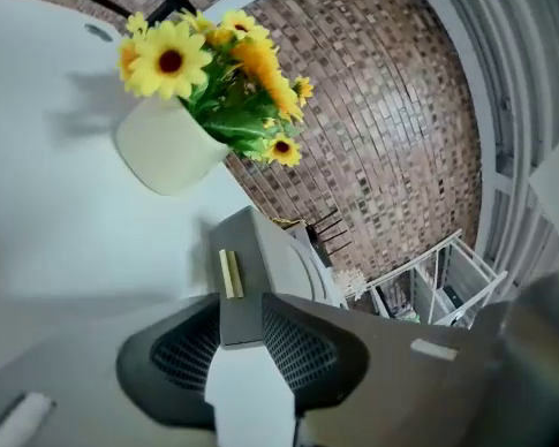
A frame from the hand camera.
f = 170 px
**Question:** Need depth of the small tan handle at x=231, y=272 from the camera. Use millimetres. Roughly is fine. Tell me briefly.
**Answer:** 137 millimeters.

**Question:** Please report the distance between the lens and the surface at x=206, y=270. Use millimetres. Roughly is fine. Tell me briefly.
**Answer:** It's about 163 millimeters away.

**Question:** How far from the camera would you say the pale pot at x=164, y=144 is? Use millimetres. Roughly is fine. Tell me briefly.
**Answer:** Roughly 111 millimeters.

**Question:** Tell me the distance between the surface at x=206, y=270 and the pale pot at x=164, y=144. Use millimetres. Roughly is fine. Tell me briefly.
**Answer:** Estimated: 125 millimeters.

**Question:** How far away from the viewer does the surface at x=368, y=304 sit? Use millimetres. Roughly is fine. Tell me briefly.
**Answer:** 1688 millimeters or so.

